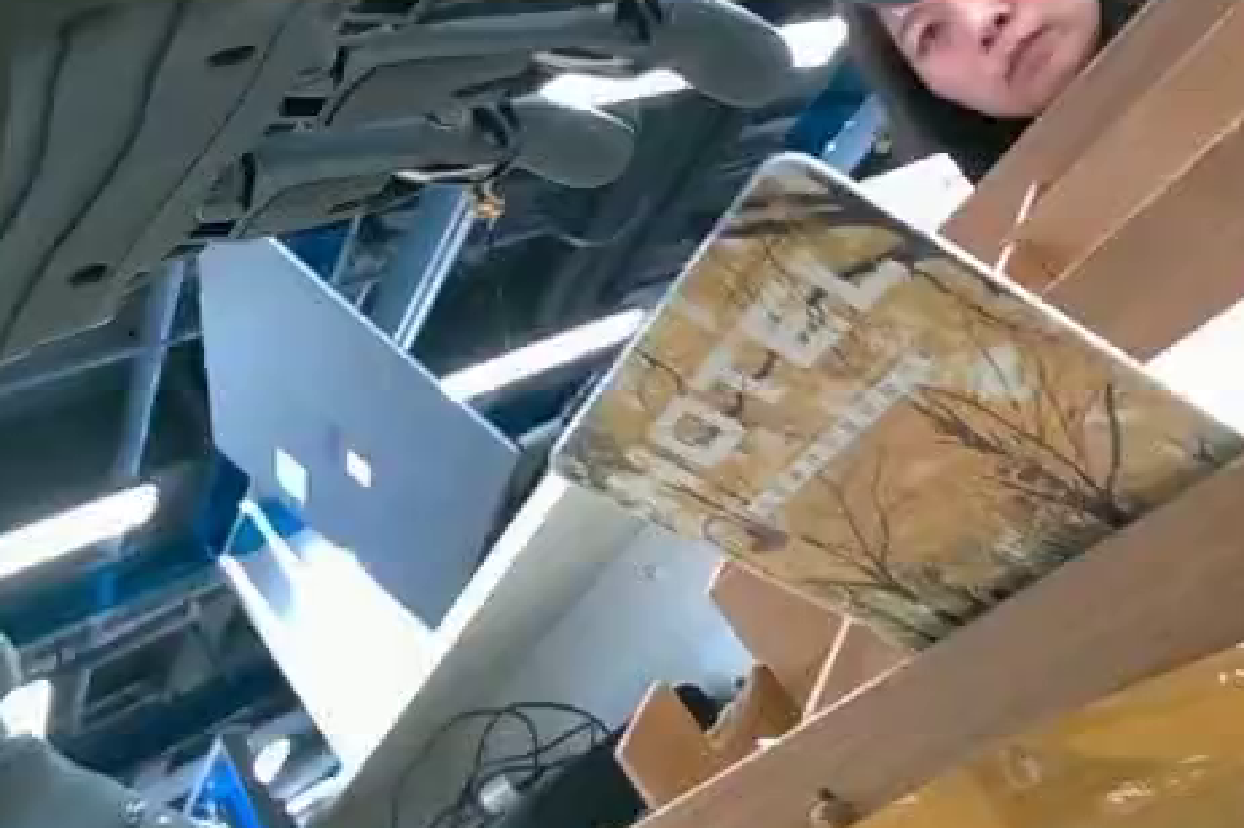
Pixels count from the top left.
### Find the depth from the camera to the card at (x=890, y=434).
Estimated at 10.1 cm.

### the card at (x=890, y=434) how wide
That'd be about 4.5 cm.

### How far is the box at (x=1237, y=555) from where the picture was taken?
Depth: 9.3 cm.

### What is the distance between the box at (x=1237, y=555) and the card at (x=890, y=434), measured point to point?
The distance is about 3.0 cm.

